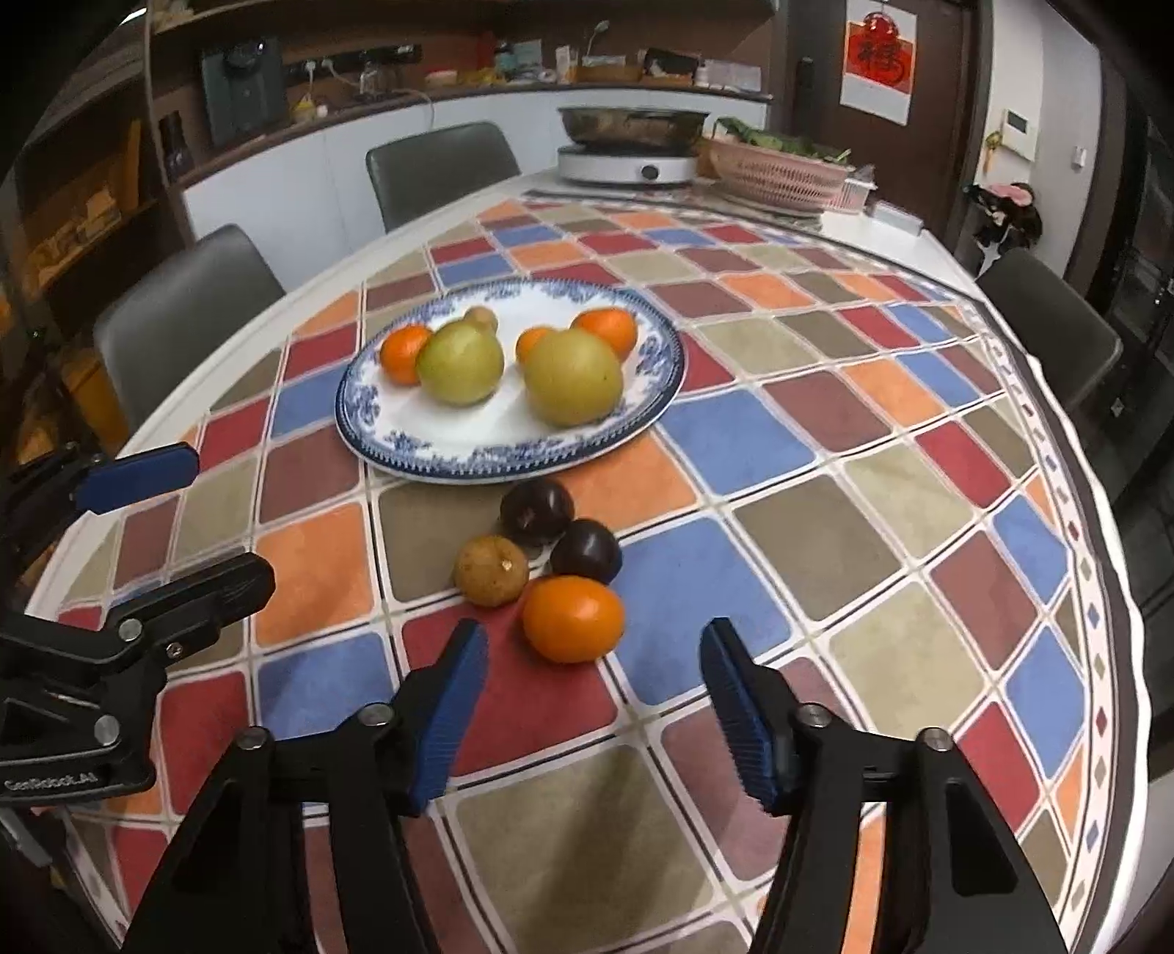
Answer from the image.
The photo places the small brown fruit near 491,571 at a depth of 15.8 centimetres.
The estimated distance from the small orange fruit near 405,343 to the blue-patterned white plate near 422,439 is 6.8 centimetres.
The span of the small brown fruit near 491,571 from edge to edge is 2.8 centimetres.
The range from the camera to the blue-patterned white plate near 422,439 is 22.3 centimetres.
